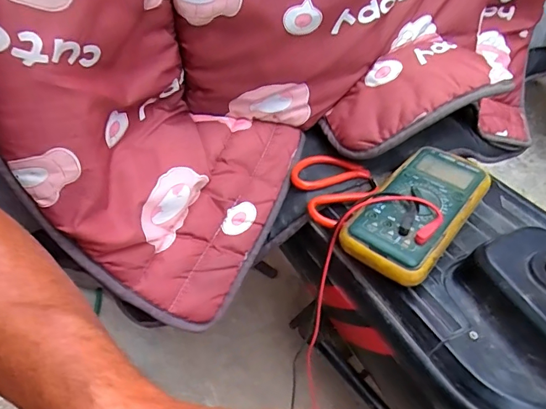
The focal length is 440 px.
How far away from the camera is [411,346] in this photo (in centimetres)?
40.6

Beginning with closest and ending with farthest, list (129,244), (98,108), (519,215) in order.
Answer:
1. (98,108)
2. (129,244)
3. (519,215)

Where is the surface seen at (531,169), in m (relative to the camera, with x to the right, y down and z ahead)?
(0.708, -0.095, 1.215)

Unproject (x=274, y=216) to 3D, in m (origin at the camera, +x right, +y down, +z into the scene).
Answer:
(0.002, 0.015, 0.530)

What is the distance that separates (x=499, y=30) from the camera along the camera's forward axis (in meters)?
0.75

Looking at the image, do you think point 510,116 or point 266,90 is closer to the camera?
point 266,90

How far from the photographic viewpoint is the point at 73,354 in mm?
189

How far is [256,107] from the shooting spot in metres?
0.53

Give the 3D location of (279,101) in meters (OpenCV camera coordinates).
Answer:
(0.008, -0.123, 0.530)

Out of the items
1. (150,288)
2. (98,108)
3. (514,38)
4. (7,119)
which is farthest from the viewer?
(514,38)

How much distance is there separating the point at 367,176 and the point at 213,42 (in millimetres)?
243

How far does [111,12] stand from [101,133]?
0.10 meters

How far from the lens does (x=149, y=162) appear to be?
45.6cm

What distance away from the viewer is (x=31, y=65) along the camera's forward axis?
0.31 m

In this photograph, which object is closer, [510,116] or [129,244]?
[129,244]

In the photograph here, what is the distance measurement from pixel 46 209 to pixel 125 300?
5.34 inches

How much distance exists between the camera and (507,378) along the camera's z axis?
36.3cm

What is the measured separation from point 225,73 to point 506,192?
37.4cm

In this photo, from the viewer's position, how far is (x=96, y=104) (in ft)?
1.21

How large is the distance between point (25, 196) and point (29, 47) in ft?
0.42

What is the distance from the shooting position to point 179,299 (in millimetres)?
488

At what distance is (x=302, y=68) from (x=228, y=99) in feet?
0.30

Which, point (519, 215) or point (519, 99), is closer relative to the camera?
point (519, 215)
